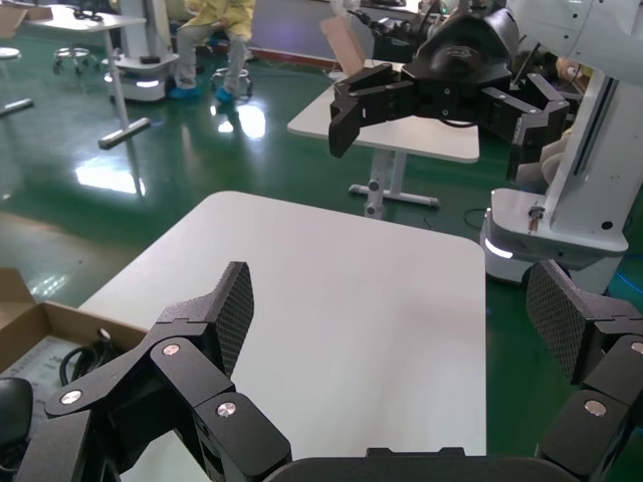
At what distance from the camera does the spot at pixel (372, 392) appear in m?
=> ~0.55 m.
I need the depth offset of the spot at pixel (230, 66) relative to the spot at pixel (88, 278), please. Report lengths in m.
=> ~2.07 m.
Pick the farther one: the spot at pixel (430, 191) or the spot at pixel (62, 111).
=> The spot at pixel (62, 111).
